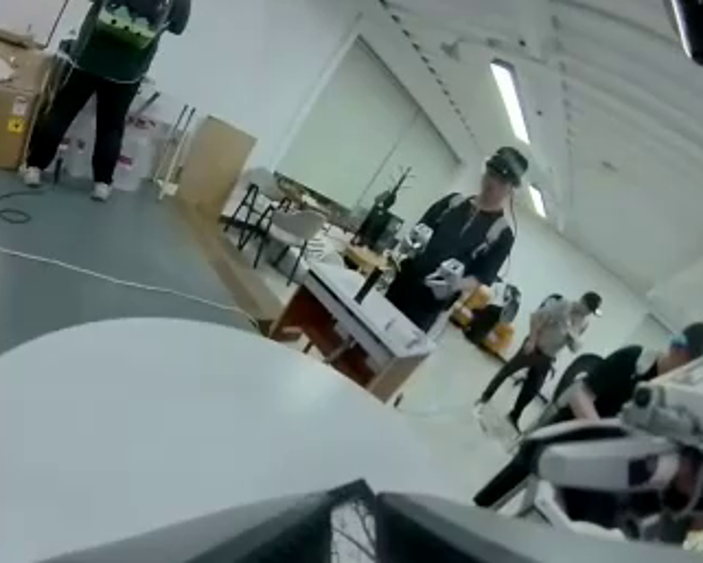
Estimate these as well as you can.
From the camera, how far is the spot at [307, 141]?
378.7 cm

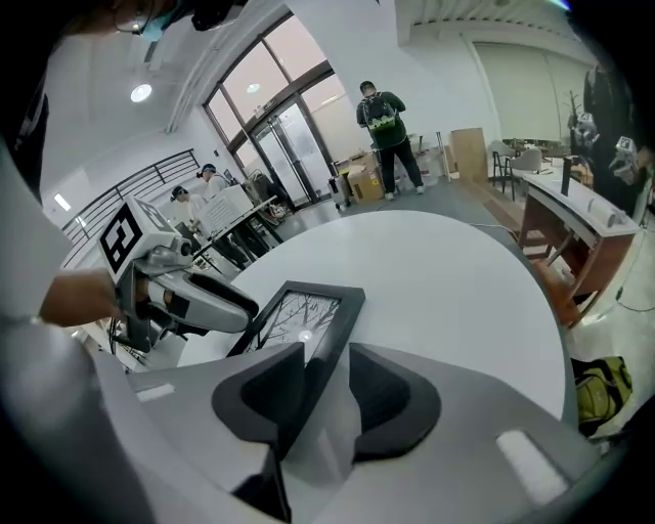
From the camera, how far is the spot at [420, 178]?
178.0 cm

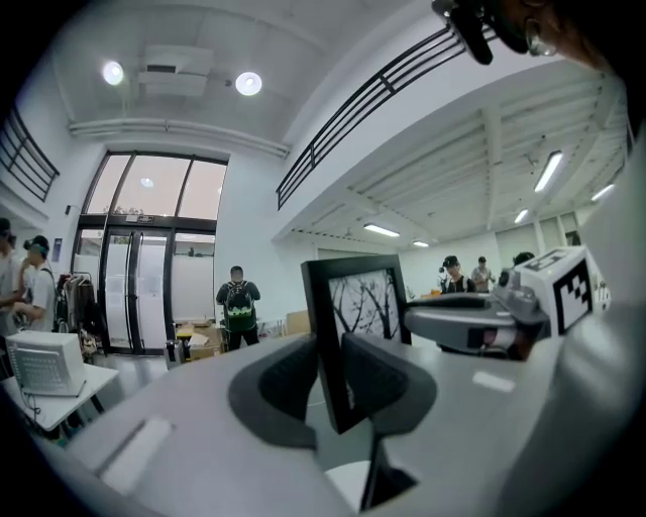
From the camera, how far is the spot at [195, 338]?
175.7 cm

